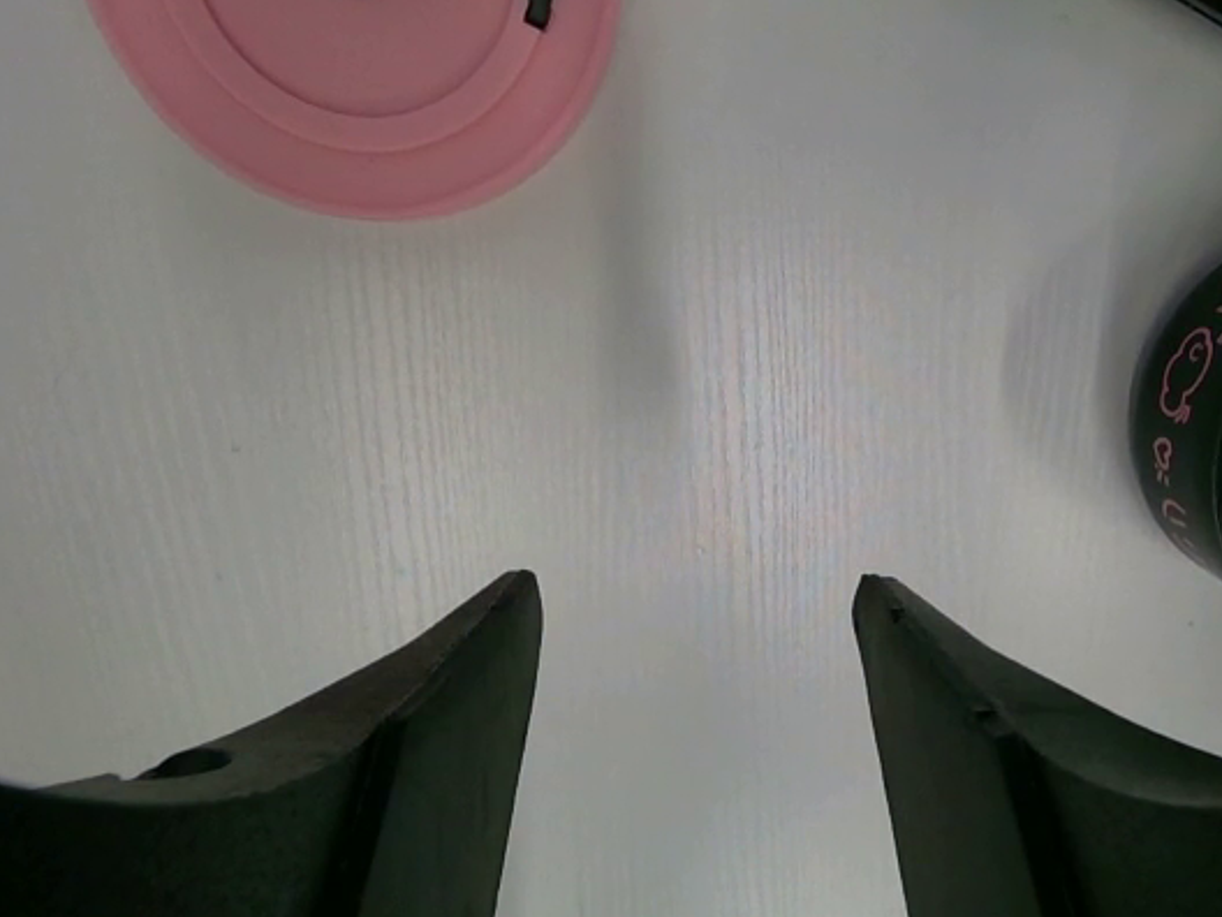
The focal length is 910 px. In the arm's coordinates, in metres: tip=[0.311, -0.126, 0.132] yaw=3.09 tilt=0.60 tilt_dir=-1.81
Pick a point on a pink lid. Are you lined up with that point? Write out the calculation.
Pink lid: pixel (380, 70)
Where the gripper would land if lowered vertically: (656, 436)
Gap right in the image ~ -0.067 m
Gap up in the image ~ 0.095 m
Image right, in the arm's axes = (cos(yaw), sin(yaw)) = (cos(3.09), sin(3.09)) = (-0.999, 0.052)
Image up, in the arm's axes = (-sin(yaw), cos(yaw)) = (-0.052, -0.999)
Move = gap right * image right + gap up * image up = -0.067 * (-0.999, 0.052) + 0.095 * (-0.052, -0.999) = (0.062, -0.098) m
Goal = tip + move = (0.311, -0.126) + (0.062, -0.098) = (0.373, -0.224) m
Distance to move = sqrt(0.062**2 + (-0.098)**2) = 0.116 m
Lined up (within 0.02 m)? 0.116 >= 0.02, so no
